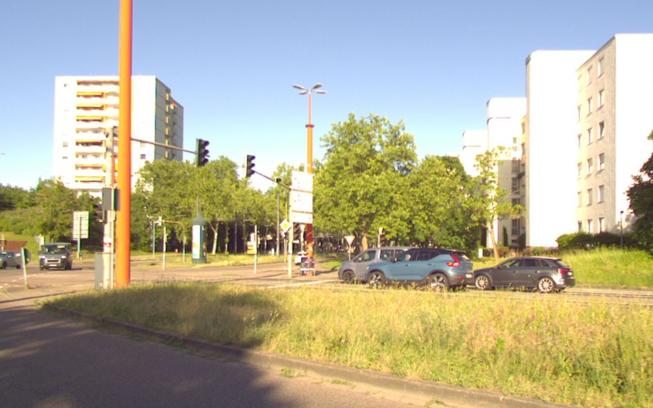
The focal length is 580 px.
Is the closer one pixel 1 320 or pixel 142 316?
pixel 142 316

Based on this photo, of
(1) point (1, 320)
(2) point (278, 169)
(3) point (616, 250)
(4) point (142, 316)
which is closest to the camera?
(4) point (142, 316)

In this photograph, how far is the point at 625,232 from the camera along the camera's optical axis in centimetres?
4031

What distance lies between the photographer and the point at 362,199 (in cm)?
6045

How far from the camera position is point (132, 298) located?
1305cm

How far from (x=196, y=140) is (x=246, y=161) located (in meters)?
4.54

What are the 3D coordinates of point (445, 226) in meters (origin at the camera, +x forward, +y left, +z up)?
(53.55, -11.20, -2.07)

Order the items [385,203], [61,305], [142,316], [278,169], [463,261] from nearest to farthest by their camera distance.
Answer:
[142,316], [61,305], [463,261], [385,203], [278,169]

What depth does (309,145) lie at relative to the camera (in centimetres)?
3951

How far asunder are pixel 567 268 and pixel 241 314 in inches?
645

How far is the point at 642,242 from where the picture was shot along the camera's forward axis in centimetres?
3934

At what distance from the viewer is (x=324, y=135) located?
63.7 m

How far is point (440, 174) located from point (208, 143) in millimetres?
40478

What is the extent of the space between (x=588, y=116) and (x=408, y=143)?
18016 millimetres

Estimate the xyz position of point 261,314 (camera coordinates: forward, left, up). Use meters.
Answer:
(9.22, 1.04, -1.74)

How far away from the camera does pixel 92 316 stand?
35.3 feet

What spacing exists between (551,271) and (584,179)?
36051 mm

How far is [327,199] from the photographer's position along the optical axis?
5888 centimetres

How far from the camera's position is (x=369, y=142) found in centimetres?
6216

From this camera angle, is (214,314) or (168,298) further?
(168,298)

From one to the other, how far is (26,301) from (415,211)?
47.8m

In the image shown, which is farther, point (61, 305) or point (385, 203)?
point (385, 203)

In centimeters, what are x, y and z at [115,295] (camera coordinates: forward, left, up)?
(1314, 479, -203)
